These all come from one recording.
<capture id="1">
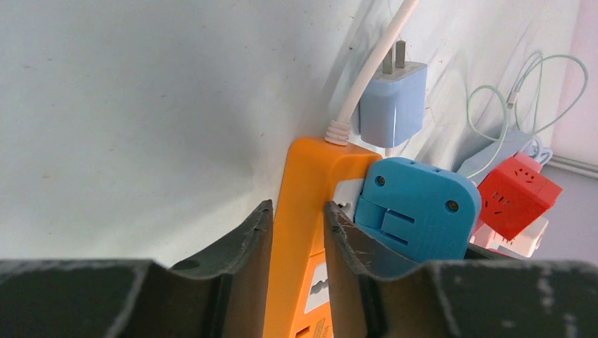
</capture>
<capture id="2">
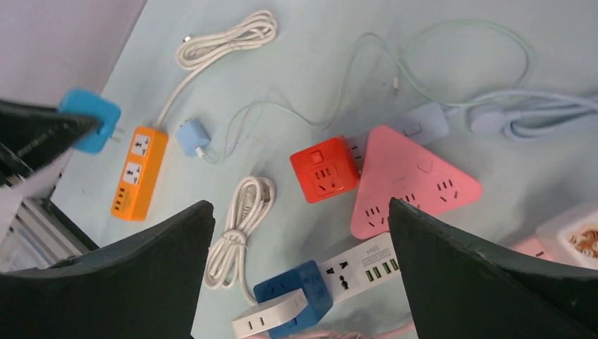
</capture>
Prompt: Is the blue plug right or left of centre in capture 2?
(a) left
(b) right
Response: a

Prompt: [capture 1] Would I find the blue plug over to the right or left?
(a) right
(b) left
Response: a

